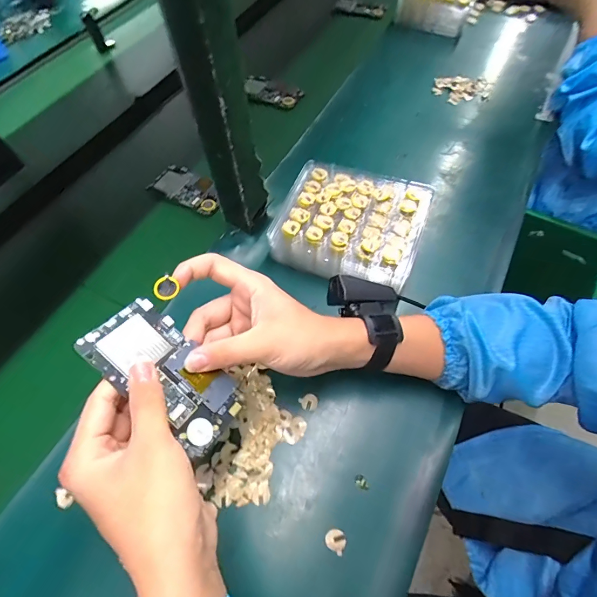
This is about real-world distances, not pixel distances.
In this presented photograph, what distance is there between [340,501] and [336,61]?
43.50 inches

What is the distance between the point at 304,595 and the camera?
0.32 metres

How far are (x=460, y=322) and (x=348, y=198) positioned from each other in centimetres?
20.7

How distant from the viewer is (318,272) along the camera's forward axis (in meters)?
0.47

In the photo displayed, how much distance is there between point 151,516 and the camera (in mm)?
218

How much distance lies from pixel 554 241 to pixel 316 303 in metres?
0.57

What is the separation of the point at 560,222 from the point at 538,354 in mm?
455

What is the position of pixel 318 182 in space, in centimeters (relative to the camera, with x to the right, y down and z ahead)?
(2.7, -15.3, 49.2)

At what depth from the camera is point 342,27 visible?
0.91 metres

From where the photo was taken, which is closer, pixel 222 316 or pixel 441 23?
pixel 222 316

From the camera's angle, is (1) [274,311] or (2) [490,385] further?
(2) [490,385]

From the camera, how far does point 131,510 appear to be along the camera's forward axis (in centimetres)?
22.2

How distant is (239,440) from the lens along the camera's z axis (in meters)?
0.38

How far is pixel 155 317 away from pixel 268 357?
10.1cm

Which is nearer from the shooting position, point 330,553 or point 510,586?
point 330,553

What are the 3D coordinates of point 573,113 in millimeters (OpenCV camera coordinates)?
(431, -290, 586)

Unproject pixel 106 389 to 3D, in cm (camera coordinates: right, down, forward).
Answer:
(-13.9, 6.6, 27.0)

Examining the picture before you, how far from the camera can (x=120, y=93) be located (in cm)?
87.5

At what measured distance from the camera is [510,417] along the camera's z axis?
536 millimetres

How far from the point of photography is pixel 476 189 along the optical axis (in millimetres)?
565

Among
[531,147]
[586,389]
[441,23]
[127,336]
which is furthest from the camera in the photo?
[441,23]

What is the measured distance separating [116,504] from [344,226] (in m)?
0.34

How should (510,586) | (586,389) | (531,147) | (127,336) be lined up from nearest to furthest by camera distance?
(127,336)
(586,389)
(510,586)
(531,147)
